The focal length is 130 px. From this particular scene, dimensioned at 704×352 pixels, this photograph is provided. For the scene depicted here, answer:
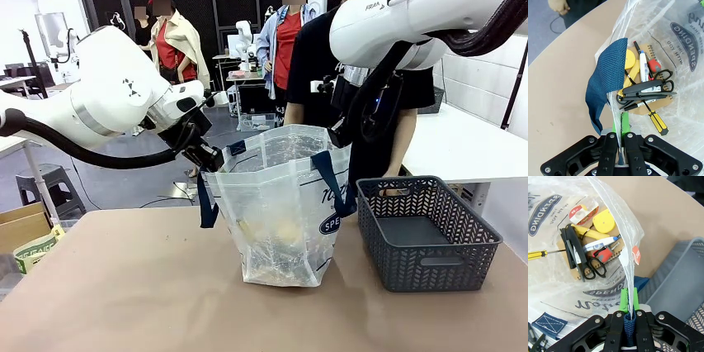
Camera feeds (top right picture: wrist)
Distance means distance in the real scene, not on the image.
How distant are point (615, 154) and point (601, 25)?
43.2cm

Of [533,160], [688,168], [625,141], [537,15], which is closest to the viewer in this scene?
[688,168]

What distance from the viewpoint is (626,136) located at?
0.357ft

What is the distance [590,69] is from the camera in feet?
1.316

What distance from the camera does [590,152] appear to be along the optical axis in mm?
99

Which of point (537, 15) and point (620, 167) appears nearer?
point (620, 167)

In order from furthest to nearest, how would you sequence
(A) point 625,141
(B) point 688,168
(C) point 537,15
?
(C) point 537,15
(A) point 625,141
(B) point 688,168

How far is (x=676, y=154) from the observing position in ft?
0.266

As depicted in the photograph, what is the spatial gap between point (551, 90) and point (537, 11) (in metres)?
1.406

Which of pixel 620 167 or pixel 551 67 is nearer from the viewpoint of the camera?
pixel 620 167

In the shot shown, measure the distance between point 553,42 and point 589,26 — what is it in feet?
0.436

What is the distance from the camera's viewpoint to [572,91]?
0.384 meters

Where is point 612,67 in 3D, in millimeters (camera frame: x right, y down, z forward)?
(-3, -16, 105)

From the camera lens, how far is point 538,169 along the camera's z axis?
0.327 metres

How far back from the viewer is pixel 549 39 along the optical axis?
117.2 cm

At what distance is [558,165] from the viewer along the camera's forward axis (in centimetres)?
7.2

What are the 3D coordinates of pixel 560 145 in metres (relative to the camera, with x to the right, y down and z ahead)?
(-0.169, 0.172, 0.355)

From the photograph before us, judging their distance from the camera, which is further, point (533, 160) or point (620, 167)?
point (533, 160)

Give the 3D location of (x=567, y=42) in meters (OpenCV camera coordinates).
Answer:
(-0.160, -0.147, 0.397)

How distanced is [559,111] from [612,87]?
0.318 metres

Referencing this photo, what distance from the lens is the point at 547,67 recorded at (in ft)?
1.243

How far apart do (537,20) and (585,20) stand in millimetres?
1193

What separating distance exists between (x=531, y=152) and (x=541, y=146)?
46 mm
